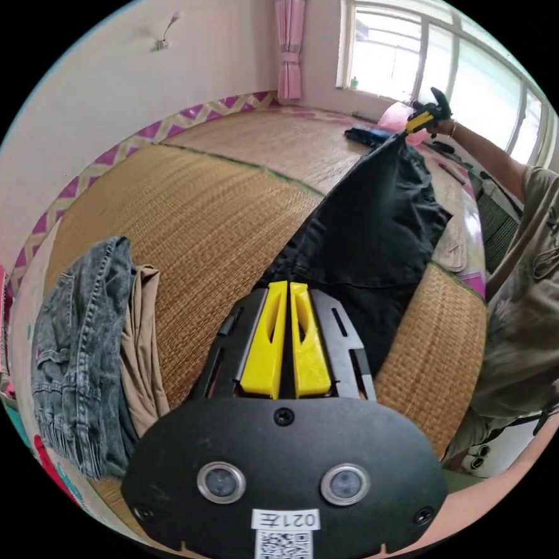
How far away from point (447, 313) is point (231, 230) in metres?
0.453

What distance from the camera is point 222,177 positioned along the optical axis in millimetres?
475

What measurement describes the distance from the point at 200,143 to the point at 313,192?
2.618 feet

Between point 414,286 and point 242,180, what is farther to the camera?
point 242,180

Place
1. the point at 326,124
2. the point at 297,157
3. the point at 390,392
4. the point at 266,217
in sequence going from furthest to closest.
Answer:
the point at 326,124 > the point at 297,157 > the point at 266,217 > the point at 390,392

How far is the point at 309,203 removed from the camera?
38.1 centimetres

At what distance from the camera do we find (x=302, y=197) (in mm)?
397

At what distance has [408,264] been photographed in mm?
277

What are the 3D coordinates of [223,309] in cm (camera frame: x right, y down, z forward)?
(-8.6, 4.5, 26.3)

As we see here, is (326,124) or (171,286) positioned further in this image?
(326,124)

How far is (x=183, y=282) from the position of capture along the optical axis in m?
0.291

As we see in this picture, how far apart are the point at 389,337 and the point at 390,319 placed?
0.029 m

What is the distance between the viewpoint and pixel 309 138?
2.209 feet

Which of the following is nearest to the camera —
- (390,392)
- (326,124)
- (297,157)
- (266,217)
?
(390,392)

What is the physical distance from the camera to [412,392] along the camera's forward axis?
0.586 feet

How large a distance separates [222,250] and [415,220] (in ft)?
1.422

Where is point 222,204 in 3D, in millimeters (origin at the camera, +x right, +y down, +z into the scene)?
(-140, -180, 395)

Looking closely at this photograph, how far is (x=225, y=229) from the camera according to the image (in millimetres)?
347

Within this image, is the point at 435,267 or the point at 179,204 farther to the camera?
the point at 179,204

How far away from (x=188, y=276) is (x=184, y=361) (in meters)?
0.148

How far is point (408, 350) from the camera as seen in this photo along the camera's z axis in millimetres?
212

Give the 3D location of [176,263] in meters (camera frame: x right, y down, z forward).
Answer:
(-0.201, -0.031, 0.313)

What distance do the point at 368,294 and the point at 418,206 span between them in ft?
1.076
